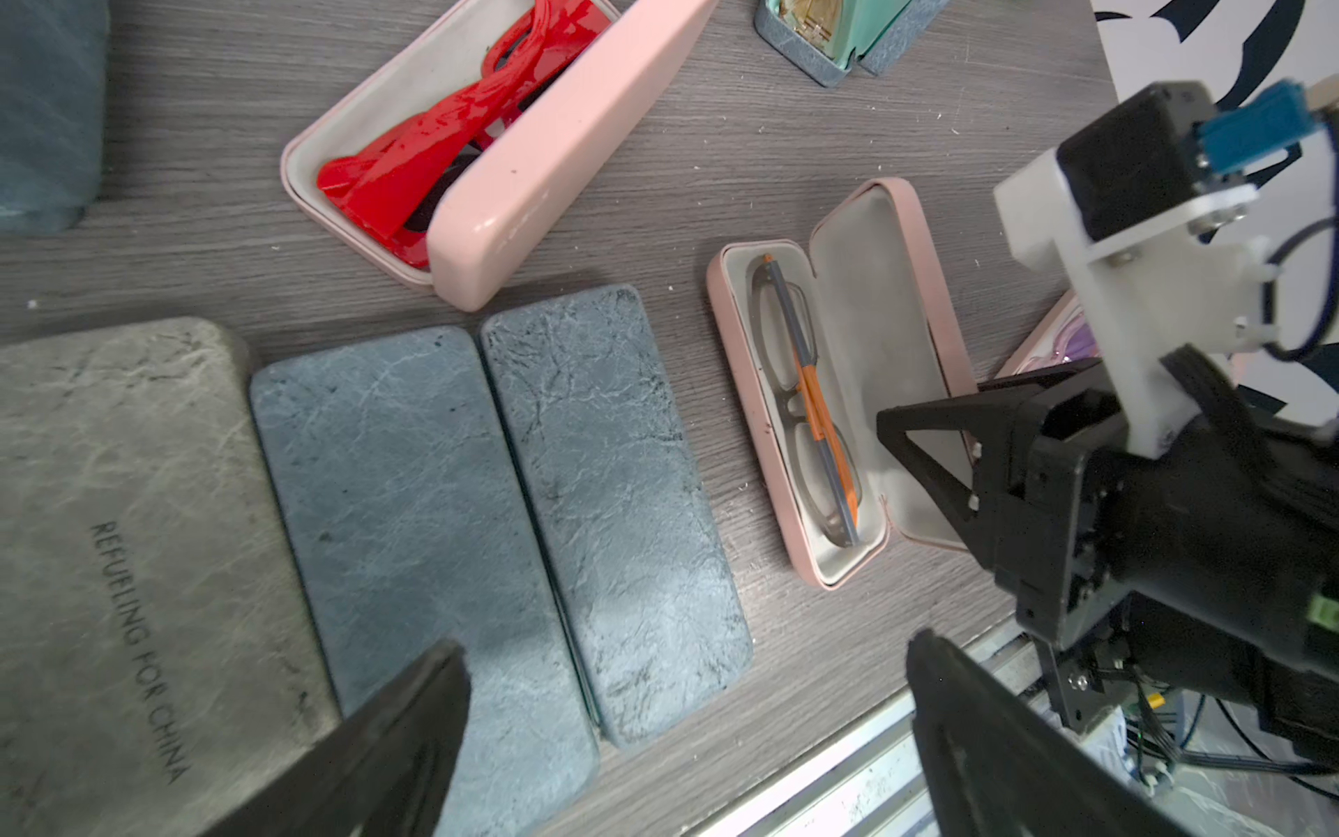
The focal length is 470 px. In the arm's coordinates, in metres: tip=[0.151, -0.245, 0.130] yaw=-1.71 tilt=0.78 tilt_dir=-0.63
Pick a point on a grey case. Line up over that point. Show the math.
Grey case: at (648, 597)
Spot straight below the gripper: (585, 599)
Offset right in the image ≈ 0.024 m
Offset up in the image ≈ -0.001 m
Image right, in the arm's axes = (cos(yaw), sin(yaw)) = (cos(-1.71), sin(-1.71)) = (-0.139, -0.990)
Image up, in the arm's axes = (-sin(yaw), cos(yaw)) = (0.990, -0.139)
Move = offset right * image right + offset up * image up = 0.024 * (-0.139, -0.990) + (-0.001) * (0.990, -0.139) = (-0.004, -0.024) m
Goal = tip + move = (0.151, -0.245) + (-0.004, -0.024) = (0.147, -0.269) m
Length of the move = sqrt((-0.004)^2 + (-0.024)^2) = 0.024 m
Lined up before moving (within 0.02 m)? 0.024 >= 0.02, so no
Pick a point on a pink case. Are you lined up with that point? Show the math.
Pink case: at (867, 277)
Spot straight below the gripper: (585, 599)
Offset right in the image ≈ 0.122 m
Offset up in the image ≈ 0.128 m
Image right, in the arm's axes = (cos(yaw), sin(yaw)) = (cos(-1.71), sin(-1.71)) = (-0.139, -0.990)
Image up, in the arm's axes = (-sin(yaw), cos(yaw)) = (0.990, -0.139)
Move = offset right * image right + offset up * image up = 0.122 * (-0.139, -0.990) + 0.128 * (0.990, -0.139) = (0.110, -0.139) m
Goal = tip + move = (0.151, -0.245) + (0.110, -0.139) = (0.261, -0.384) m
Length of the move = sqrt(0.110^2 + (-0.139)^2) = 0.177 m
Lined up (within 0.02 m)? 0.177 >= 0.02, so no
